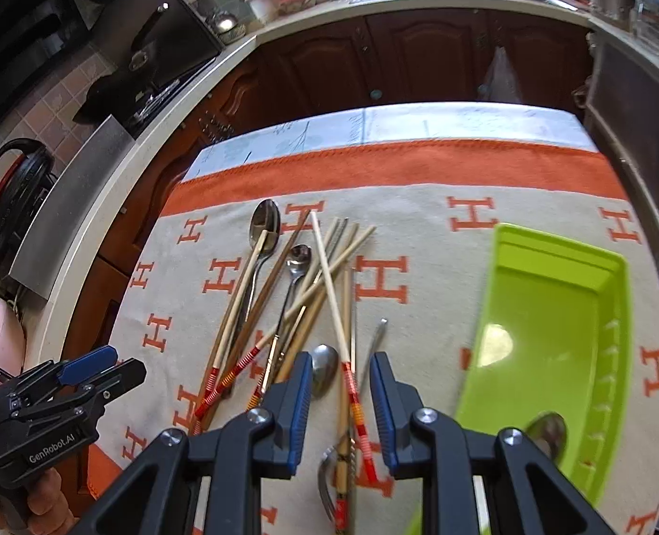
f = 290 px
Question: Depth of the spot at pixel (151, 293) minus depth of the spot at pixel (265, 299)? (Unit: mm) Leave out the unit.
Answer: 70

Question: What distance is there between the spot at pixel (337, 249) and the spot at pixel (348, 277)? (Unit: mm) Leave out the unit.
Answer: 35

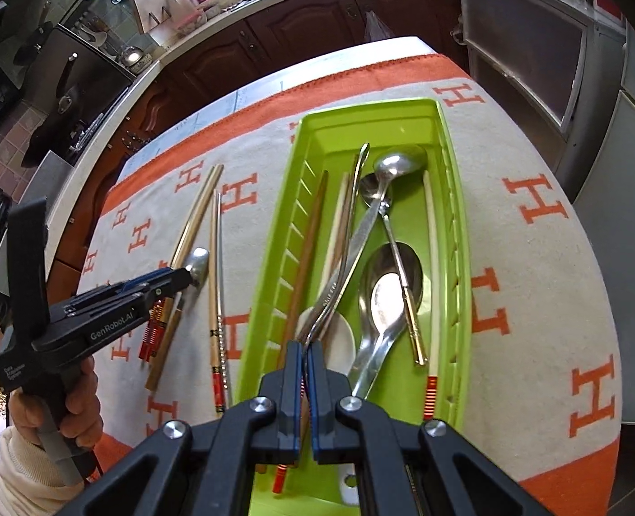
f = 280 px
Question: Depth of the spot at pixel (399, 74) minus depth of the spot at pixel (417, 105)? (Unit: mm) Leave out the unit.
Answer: 93

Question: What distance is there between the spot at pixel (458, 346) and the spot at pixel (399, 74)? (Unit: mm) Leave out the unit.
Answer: 324

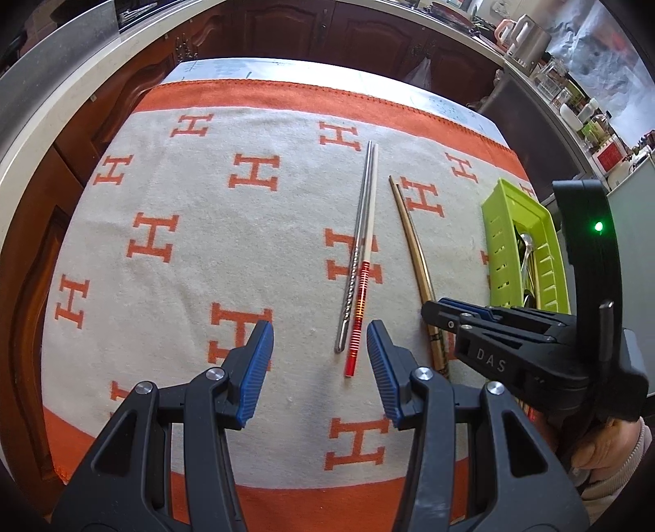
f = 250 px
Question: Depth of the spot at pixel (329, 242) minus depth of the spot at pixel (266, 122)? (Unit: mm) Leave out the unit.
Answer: -46

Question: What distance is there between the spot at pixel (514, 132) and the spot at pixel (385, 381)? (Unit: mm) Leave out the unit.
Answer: 1052

